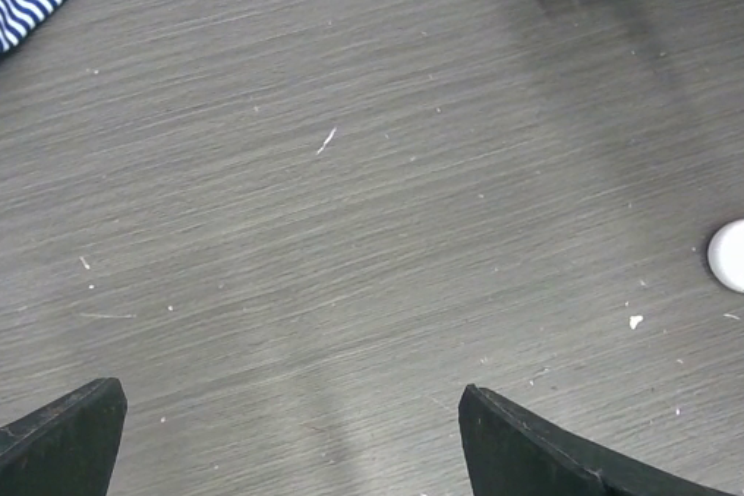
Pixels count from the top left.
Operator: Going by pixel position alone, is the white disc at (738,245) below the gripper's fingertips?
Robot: No
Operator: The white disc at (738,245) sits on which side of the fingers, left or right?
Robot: Right
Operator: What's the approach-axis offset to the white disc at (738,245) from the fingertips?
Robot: 0.195 meters
